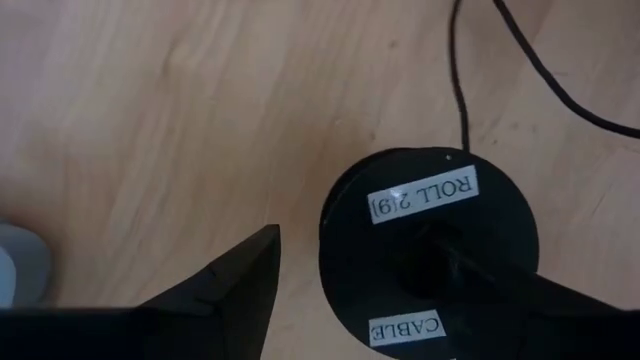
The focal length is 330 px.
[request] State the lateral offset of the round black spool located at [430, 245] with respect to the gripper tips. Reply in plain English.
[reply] The left/right displacement of the round black spool located at [430, 245] relative to the tool tip is 2.2 centimeters right.
